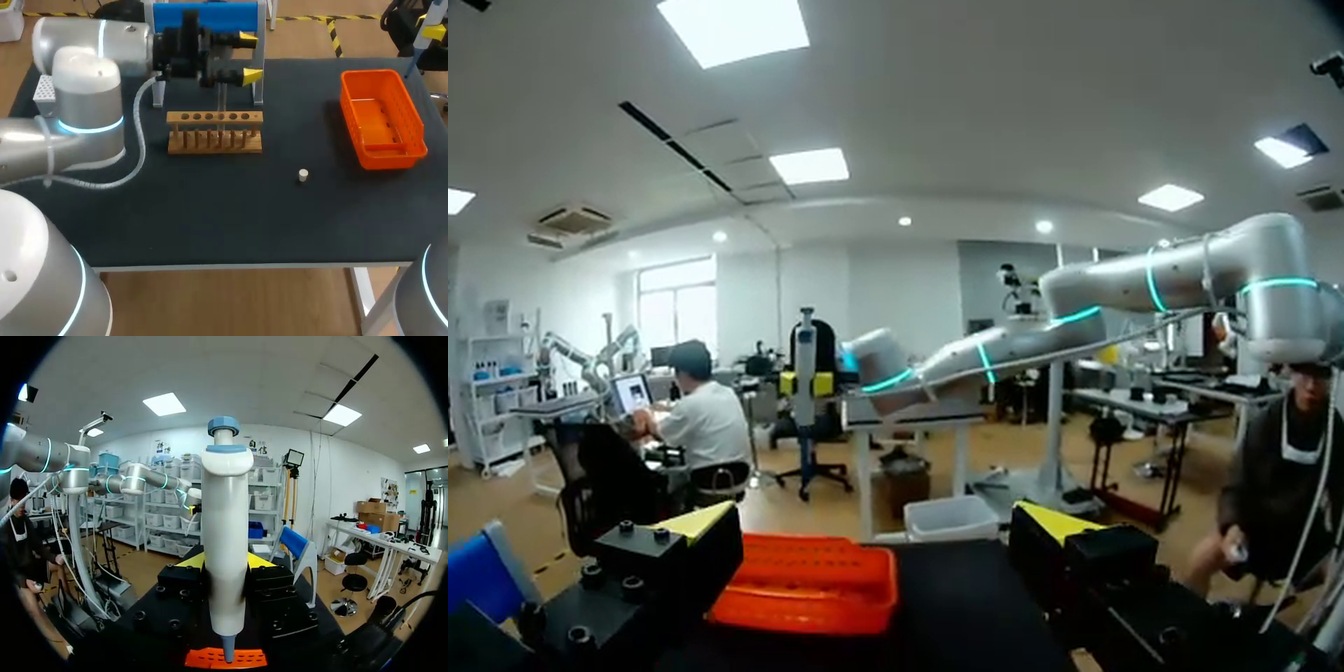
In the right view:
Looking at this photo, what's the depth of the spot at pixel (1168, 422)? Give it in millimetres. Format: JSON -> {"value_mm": 1487}
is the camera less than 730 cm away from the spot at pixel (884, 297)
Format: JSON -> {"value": true}
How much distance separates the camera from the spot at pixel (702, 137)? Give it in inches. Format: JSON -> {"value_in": 82.0}
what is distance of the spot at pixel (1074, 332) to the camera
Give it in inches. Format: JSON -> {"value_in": 23.9}
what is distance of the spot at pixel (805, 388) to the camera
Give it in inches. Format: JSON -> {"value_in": 17.1}
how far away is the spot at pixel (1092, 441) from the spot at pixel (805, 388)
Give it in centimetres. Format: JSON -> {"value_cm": 388.7}
